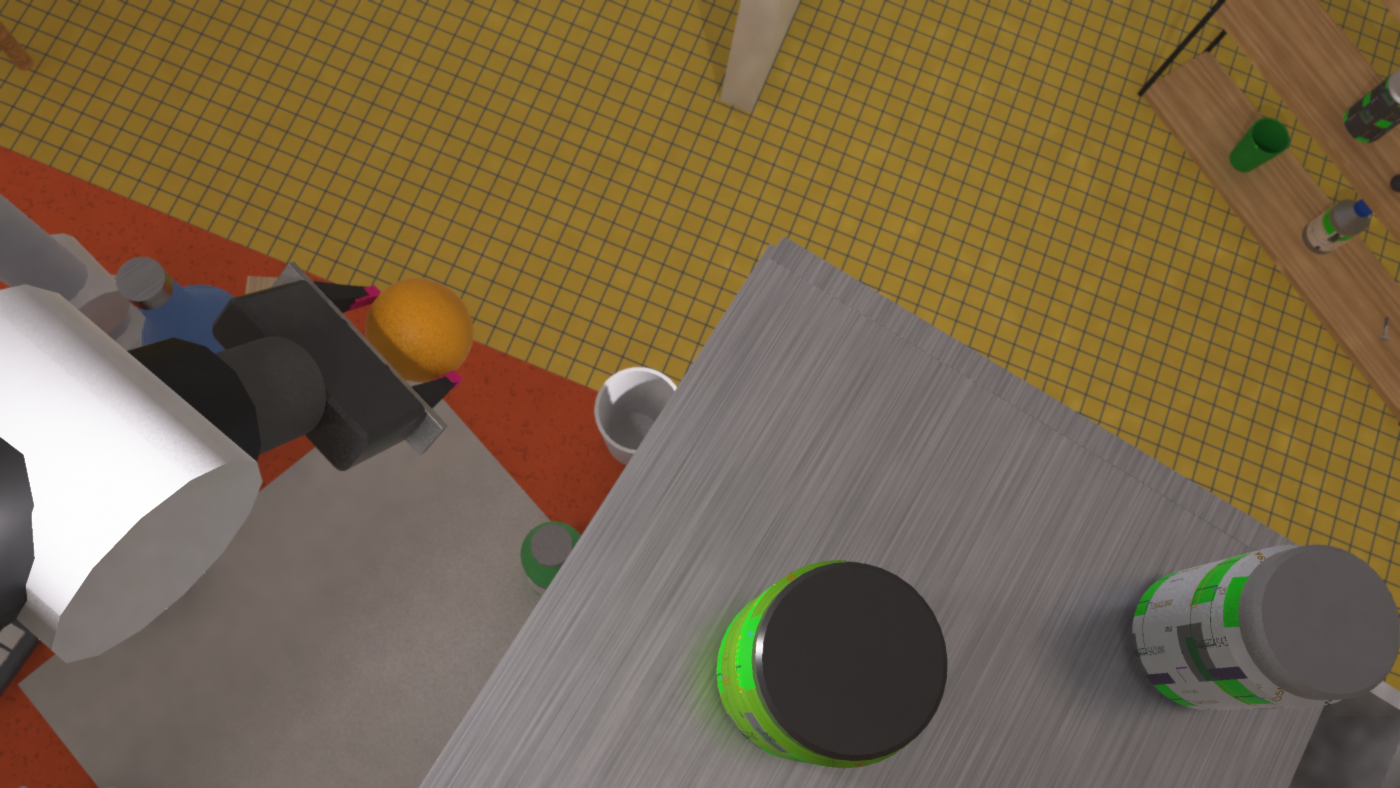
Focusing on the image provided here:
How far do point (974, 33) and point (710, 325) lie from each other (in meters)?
0.753

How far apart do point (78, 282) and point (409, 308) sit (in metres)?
0.404

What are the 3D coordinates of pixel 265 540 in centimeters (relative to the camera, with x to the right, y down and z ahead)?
(-36.6, 12.4, 104.1)

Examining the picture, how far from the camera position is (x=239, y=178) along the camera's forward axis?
2064 mm

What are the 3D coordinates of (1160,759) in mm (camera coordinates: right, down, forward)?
(202, 161, 542)

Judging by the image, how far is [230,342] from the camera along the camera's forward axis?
619 mm

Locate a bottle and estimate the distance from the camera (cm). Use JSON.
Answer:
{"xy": [546, 552], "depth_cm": 89.8}

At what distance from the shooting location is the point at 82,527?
0.437 meters

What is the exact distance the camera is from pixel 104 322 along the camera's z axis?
3.239 ft

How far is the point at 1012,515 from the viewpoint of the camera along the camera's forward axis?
565 mm

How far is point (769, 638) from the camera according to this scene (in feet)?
1.404

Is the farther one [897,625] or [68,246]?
[68,246]

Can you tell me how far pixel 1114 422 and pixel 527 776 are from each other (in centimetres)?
175.3

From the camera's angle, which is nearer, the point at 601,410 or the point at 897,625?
the point at 897,625

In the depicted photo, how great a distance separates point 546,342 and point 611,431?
97.1 cm

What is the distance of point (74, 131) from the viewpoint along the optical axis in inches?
81.12

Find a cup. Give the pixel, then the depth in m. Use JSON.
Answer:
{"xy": [630, 408], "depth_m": 1.083}

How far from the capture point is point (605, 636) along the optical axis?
1.756 ft
